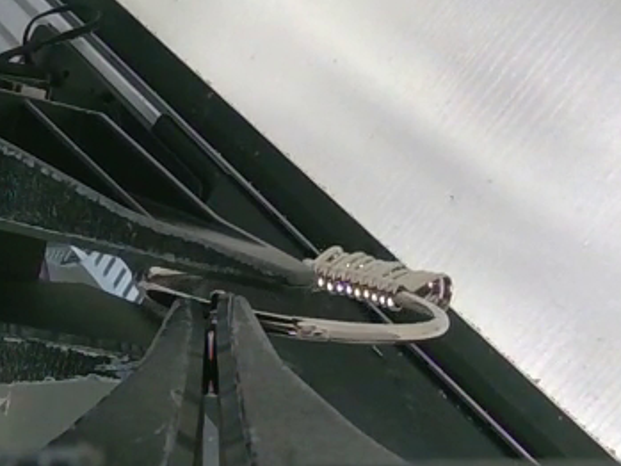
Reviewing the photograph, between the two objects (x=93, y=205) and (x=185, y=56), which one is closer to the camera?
(x=93, y=205)

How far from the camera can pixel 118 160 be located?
0.614ft

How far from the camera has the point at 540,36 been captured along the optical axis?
1.267 ft

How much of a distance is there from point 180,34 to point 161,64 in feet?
0.086

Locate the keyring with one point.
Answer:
[362,273]

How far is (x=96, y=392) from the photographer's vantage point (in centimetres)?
53.9

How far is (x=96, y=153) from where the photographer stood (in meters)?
0.189

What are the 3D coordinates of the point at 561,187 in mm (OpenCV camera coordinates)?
(119, -22, 385)

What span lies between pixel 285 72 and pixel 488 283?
0.167 meters

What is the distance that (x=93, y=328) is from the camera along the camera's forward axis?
15.6 cm

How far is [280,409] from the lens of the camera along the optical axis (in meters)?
0.089

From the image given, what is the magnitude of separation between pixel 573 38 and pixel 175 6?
24.5cm

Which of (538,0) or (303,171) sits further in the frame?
(303,171)

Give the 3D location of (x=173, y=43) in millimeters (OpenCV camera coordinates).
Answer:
(-90, -124, 492)

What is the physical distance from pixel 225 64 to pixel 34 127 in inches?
12.06

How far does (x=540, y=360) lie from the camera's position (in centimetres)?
39.4

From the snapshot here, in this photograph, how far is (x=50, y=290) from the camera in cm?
16.7

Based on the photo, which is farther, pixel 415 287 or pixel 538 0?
pixel 538 0
